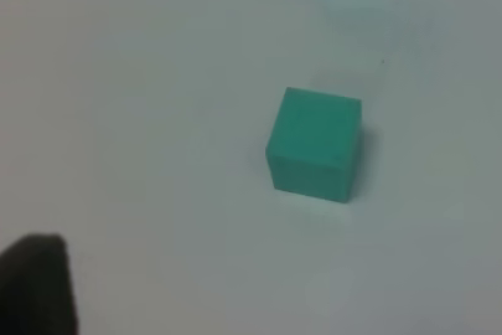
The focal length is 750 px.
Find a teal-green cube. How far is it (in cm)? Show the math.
Position in the image: (314, 142)
Edge pixels: (304, 193), (324, 93)
Size in the image = √((324 - 304)² + (193 - 93)²) = 102 px
Actual size ≈ 5.3 cm
Depth = focal length · actual size / size in the image = 750 · 5.3 / 102 = 39.0 cm
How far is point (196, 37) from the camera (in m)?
0.466
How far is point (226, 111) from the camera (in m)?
0.432
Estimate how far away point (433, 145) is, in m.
0.411
